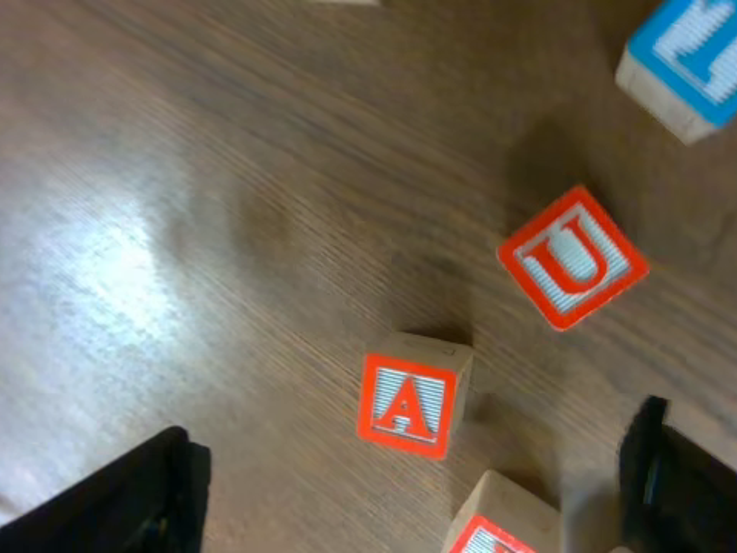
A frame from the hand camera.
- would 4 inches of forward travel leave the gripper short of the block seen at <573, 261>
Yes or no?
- No
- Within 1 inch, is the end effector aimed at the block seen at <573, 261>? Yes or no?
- No
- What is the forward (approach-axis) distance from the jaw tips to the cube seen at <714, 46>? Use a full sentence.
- Only counting the approach direction, the cube seen at <714, 46> is forward of the fingertip plane by 5.9 centimeters.
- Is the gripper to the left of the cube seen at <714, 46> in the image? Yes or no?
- Yes
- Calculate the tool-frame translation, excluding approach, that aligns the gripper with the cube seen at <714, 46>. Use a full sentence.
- Aligning the claw with the cube seen at <714, 46> in the tool frame takes 7.9 centimeters right and 7.2 centimeters up.
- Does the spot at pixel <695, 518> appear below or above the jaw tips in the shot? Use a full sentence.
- In the shot, the spot at pixel <695, 518> is below the jaw tips.
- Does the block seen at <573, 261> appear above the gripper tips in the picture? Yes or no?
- Yes.
